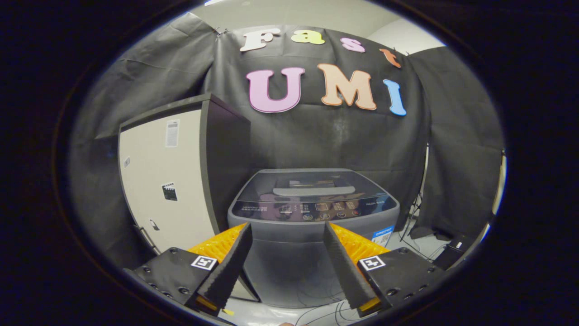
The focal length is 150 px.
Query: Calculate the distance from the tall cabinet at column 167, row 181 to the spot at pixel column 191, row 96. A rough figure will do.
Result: 0.65 metres
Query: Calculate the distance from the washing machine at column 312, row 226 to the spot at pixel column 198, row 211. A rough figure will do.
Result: 0.22 metres
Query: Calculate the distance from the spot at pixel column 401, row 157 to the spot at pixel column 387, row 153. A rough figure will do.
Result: 0.10 metres
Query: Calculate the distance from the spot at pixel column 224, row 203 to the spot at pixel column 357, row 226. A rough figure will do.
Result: 0.27 metres
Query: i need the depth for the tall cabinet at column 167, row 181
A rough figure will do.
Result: 0.23 metres
